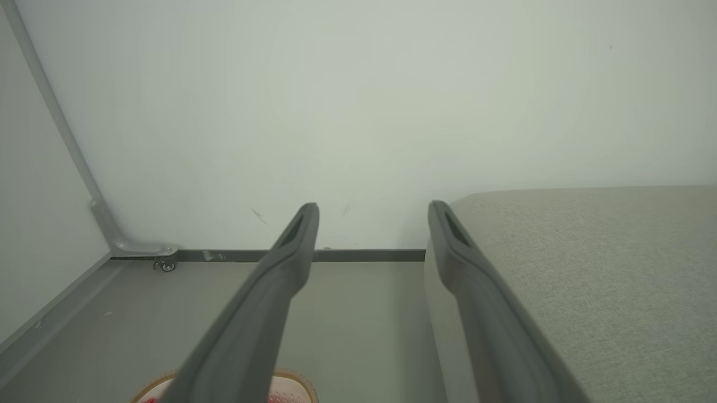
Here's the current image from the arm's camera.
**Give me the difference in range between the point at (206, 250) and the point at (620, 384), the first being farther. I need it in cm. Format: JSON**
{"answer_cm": 70.2}

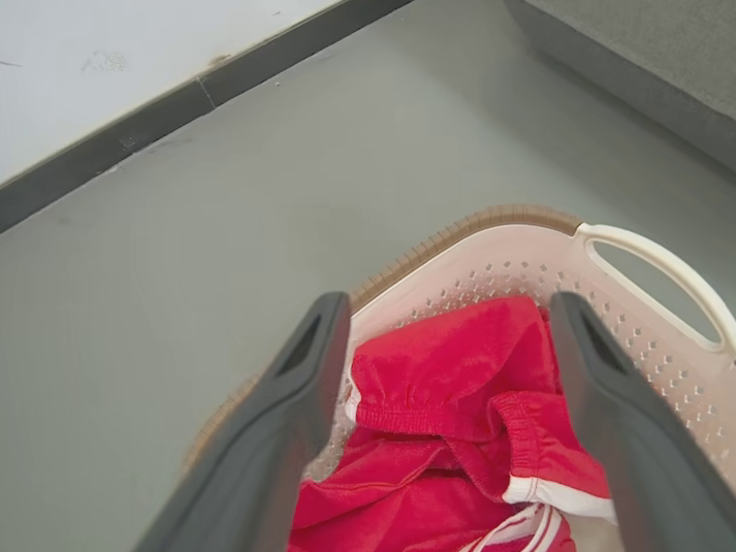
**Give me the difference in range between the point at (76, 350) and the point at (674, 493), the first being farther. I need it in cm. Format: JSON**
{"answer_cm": 48.3}

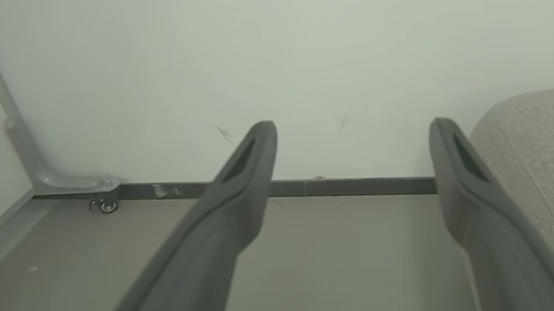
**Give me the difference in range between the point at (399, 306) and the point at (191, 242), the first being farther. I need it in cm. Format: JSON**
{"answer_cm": 57.8}

